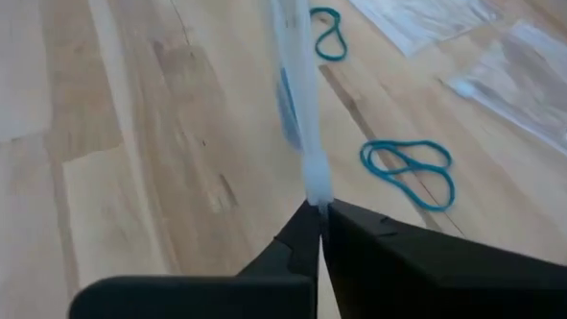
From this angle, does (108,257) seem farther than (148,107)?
No

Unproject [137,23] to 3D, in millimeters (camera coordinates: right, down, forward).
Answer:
(-145, -135, 308)

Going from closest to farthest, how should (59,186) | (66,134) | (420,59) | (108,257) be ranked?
(108,257)
(59,186)
(66,134)
(420,59)

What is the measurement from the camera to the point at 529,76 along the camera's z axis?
0.991 feet

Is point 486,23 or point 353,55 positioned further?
point 486,23

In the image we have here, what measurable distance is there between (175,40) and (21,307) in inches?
9.28

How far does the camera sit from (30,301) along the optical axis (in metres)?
0.18

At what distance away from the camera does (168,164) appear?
233 millimetres

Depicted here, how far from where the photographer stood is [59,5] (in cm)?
31.4

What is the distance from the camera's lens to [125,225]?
20.9cm

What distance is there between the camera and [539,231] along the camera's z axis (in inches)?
8.75

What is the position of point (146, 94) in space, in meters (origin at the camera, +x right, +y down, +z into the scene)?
(-0.117, -0.055, 0.265)

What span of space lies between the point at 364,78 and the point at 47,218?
27.1cm

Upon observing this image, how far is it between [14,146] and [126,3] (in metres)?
0.18

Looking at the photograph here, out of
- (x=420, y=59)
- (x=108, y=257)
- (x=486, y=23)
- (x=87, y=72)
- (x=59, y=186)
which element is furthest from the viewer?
(x=486, y=23)

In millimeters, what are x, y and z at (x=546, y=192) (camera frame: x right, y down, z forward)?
(207, 26, 238)

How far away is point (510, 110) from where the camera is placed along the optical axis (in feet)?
0.91

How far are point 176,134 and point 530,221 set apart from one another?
27.7 centimetres

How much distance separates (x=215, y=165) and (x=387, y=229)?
182 millimetres

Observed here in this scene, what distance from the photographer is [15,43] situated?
28.4 cm

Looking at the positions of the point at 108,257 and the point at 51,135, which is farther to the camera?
the point at 51,135

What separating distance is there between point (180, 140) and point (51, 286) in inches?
4.81

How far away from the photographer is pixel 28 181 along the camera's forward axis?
0.723 ft
